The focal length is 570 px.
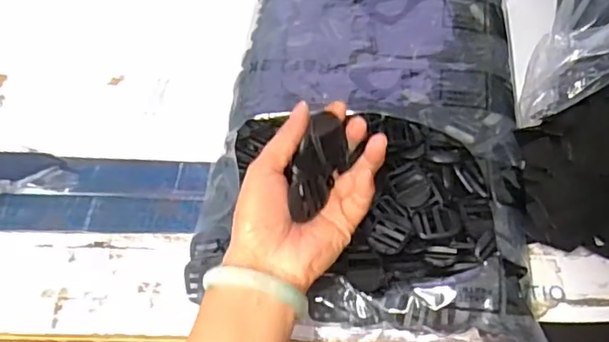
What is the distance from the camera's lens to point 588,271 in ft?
1.475

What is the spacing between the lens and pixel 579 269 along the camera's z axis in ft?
1.479

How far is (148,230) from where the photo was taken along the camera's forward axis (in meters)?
0.525

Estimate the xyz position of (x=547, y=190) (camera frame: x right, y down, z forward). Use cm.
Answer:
(20.3, 1.6, 45.7)

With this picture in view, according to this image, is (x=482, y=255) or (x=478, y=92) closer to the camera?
(x=482, y=255)

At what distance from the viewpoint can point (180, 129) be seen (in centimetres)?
57.0

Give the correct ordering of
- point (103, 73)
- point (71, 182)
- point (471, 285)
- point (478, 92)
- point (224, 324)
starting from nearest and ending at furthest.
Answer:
point (224, 324) → point (471, 285) → point (478, 92) → point (71, 182) → point (103, 73)

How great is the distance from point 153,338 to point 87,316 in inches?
2.43

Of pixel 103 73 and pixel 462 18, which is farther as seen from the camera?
pixel 103 73

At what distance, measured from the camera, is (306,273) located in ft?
1.229

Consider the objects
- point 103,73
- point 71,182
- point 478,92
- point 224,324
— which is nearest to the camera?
point 224,324

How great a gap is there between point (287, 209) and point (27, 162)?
12.46 inches

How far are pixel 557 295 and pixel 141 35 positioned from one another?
516mm

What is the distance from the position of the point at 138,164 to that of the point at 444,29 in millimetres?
324

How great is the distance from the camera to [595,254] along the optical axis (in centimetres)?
45.5

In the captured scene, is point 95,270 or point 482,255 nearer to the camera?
point 482,255

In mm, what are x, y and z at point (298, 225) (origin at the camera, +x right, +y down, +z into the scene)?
(-4, 38, 394)

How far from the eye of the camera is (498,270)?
411mm

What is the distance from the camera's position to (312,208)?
400 millimetres

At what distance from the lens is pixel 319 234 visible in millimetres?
391

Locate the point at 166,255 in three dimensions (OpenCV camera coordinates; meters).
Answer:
(-0.118, 0.073, 0.508)

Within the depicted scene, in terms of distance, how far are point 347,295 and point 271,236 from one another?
97mm

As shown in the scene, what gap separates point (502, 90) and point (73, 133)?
0.417 metres
